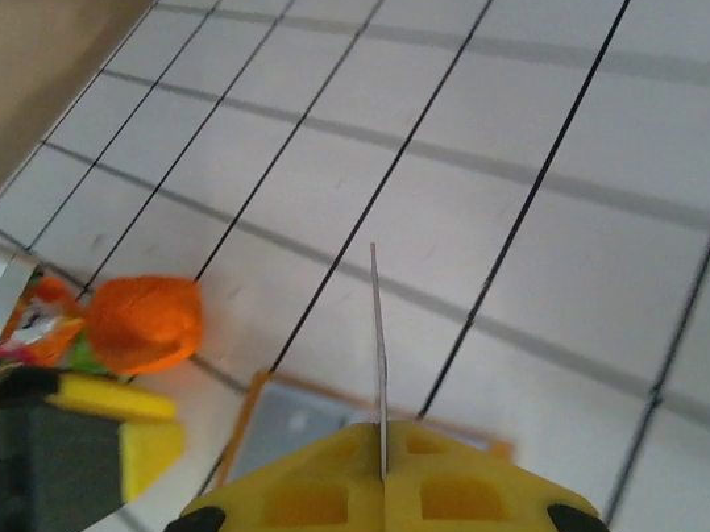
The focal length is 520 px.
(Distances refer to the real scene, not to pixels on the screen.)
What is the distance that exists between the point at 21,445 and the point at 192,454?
12.8 centimetres

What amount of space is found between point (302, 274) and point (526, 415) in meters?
0.17

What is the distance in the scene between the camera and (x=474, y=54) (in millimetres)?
384

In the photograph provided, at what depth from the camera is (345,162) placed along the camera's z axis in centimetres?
38.4

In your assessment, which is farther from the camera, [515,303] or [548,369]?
[515,303]

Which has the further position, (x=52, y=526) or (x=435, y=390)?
(x=435, y=390)

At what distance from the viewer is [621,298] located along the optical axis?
270 mm

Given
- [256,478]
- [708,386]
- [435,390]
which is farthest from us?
[435,390]

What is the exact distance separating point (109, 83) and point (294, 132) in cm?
27.0

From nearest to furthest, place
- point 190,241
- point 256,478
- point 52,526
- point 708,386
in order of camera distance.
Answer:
point 256,478 < point 52,526 < point 708,386 < point 190,241

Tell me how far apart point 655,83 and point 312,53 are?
0.27 m

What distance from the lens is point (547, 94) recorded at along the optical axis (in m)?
0.34

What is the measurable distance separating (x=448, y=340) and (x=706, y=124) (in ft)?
0.64

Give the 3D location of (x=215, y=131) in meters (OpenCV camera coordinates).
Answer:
(-0.122, -0.118, 0.457)

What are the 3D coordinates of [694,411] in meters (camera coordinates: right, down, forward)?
(0.158, 0.068, 0.236)

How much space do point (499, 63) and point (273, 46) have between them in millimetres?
219

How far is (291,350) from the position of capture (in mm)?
331

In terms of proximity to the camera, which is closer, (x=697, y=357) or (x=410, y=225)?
(x=697, y=357)

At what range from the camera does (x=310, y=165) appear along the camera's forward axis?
1.300ft

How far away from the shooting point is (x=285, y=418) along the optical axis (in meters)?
0.30

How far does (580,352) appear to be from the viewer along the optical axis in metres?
0.27

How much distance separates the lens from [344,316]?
0.33 metres

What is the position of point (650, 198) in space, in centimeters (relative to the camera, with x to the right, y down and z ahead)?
(16.7, -3.8, 28.7)
